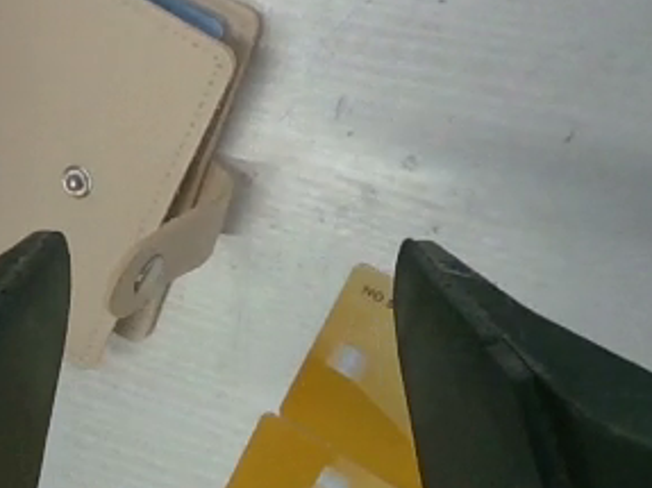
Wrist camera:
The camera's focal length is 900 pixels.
Question: What is the depth value of point 555,312? I need it in cm. Roughly is fine.
Answer: Estimated at 23 cm.

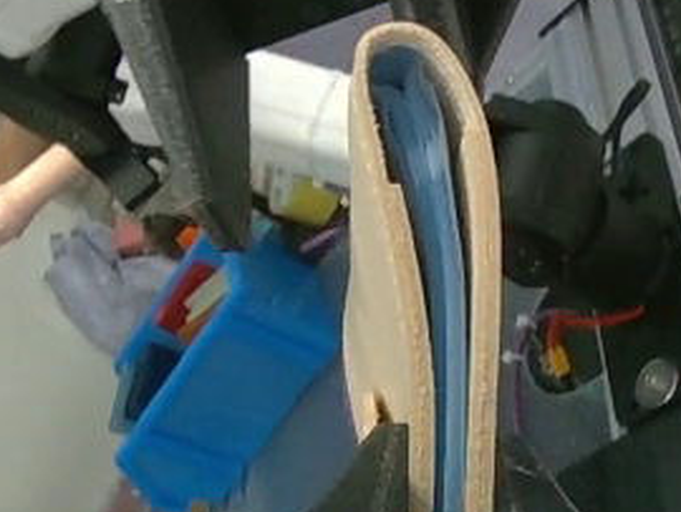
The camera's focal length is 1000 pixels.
Question: What is the depth value of point 624,240? I need it in cm. Roughly is fine.
Answer: Estimated at 55 cm.

